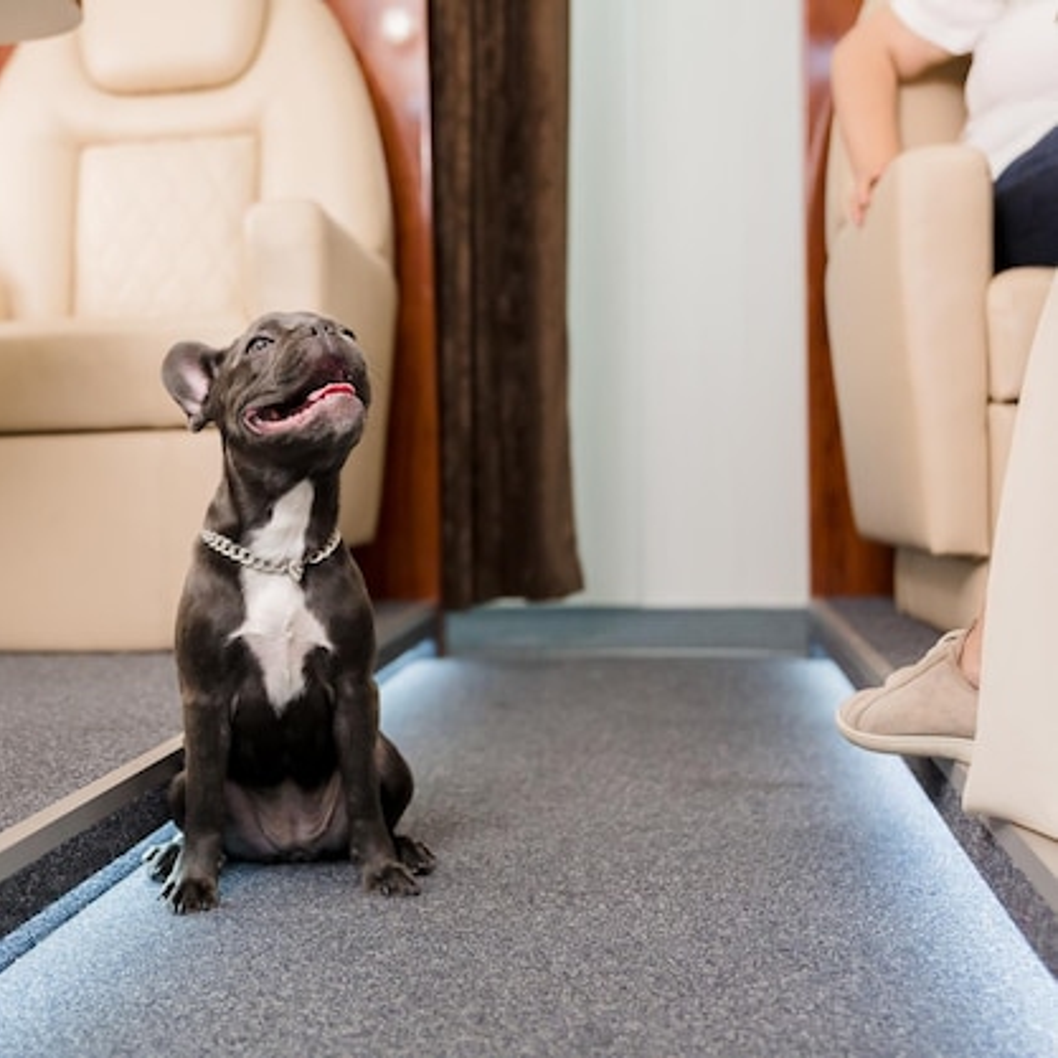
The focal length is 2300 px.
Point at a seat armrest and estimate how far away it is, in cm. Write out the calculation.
Pixel: (919, 353)
Edges: (914, 546), (919, 150)
Apparent span = √((919 - 914)² + (546 - 150)²) = 396 px
Actual span ≈ 53.7 cm
Distance = focal length × actual span / apparent span = 2300 × 53.7 / 396 = 311.9 cm
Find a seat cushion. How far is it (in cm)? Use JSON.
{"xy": [34, 376], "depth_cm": 350.7}
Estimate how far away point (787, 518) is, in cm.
480.5
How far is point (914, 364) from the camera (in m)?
3.126
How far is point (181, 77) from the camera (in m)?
4.205
